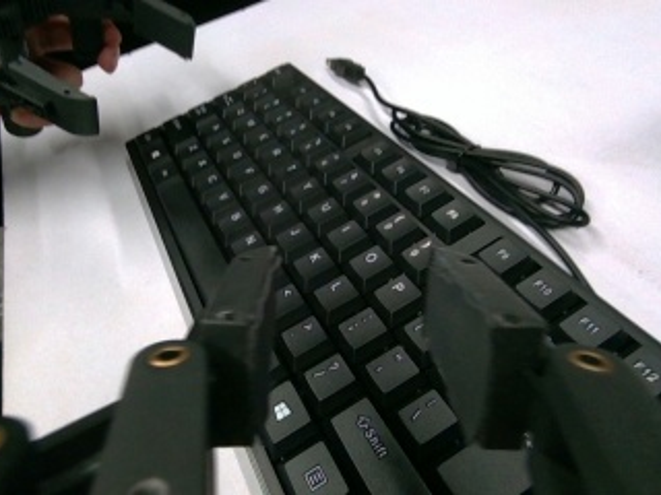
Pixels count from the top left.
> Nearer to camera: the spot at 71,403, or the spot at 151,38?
The spot at 71,403.
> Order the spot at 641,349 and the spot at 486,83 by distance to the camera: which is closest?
The spot at 641,349.
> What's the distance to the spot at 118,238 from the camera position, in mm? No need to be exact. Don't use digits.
Two hundred fifty-one millimetres.
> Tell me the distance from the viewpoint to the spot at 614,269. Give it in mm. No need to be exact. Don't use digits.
One hundred eighty-six millimetres.
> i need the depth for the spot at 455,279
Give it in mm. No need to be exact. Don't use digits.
Eighty-seven millimetres.
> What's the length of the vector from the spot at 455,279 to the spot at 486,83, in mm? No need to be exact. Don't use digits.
Two hundred forty-six millimetres.
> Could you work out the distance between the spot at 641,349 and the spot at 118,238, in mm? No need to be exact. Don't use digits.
Two hundred forty-five millimetres.
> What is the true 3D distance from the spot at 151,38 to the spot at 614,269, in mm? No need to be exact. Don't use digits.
Two hundred eighty millimetres.
